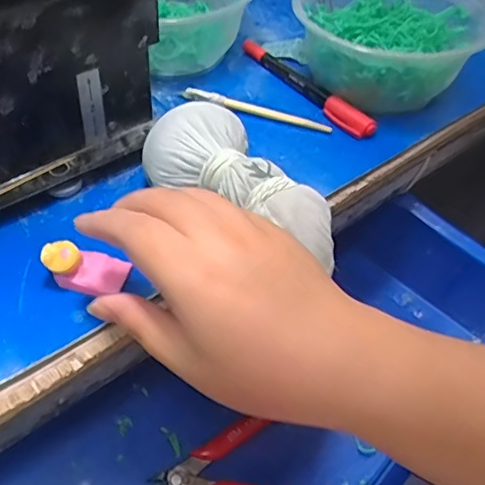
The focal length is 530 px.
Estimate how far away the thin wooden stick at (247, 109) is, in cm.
38.2
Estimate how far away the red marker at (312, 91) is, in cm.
39.9
